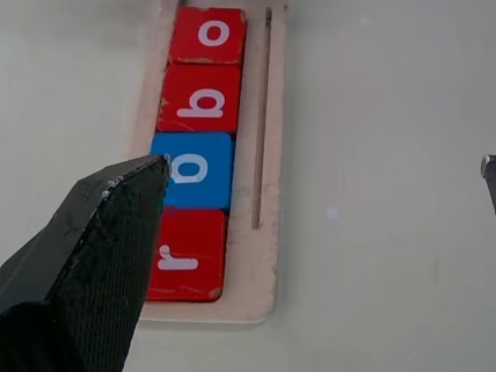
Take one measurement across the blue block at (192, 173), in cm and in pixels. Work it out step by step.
Real size ≈ 3.0 cm
Opposite edges: (192, 133), (192, 208)
Apparent size = 208 - 133 = 75 px
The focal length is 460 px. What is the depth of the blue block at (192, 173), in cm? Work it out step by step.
Depth = focal length * real size / apparent size = 460 * 3.0 / 75 = 18.4 cm
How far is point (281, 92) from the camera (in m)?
0.196
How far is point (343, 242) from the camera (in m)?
0.171
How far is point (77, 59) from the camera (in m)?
0.204
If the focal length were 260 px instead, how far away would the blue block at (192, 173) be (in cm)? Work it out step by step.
Depth = focal length * real size / apparent size = 260 * 3.0 / 75 = 10.4 cm
